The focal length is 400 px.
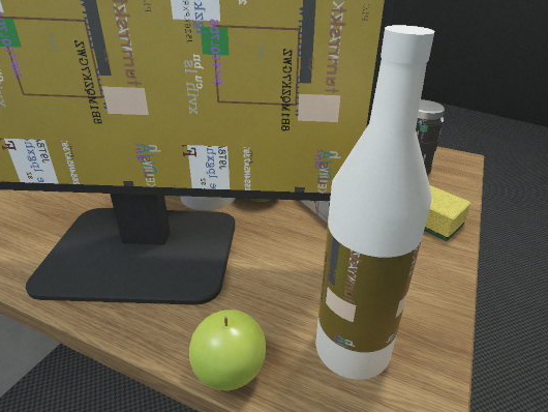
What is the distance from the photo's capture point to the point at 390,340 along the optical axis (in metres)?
0.356

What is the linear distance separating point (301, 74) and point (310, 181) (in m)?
0.121

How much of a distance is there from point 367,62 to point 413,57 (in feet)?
0.475

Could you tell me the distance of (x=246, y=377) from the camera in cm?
34.4

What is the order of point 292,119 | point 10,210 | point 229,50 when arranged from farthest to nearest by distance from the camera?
1. point 10,210
2. point 292,119
3. point 229,50

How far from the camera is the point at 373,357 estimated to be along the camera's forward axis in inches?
14.15

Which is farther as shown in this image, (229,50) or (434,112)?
(434,112)

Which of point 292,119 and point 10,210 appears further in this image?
point 10,210

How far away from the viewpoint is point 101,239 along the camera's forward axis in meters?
0.530

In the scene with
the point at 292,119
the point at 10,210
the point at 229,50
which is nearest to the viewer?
the point at 229,50

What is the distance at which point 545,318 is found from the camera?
1.598m

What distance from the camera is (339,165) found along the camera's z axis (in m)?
0.433

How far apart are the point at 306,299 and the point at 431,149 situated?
36.7cm

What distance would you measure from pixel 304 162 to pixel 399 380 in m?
0.235

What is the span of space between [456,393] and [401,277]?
14.4cm

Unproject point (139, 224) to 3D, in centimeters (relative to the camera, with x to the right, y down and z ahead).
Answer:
(-16.7, 2.2, 50.5)

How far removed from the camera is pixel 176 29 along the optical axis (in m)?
0.364

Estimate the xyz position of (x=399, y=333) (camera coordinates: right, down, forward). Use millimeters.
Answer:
(132, 134, 418)

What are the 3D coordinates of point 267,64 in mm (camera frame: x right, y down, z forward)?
(-6, -135, 377)

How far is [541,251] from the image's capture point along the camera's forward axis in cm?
194.8

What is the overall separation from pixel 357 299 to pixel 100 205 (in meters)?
0.445

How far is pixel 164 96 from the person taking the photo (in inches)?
15.78
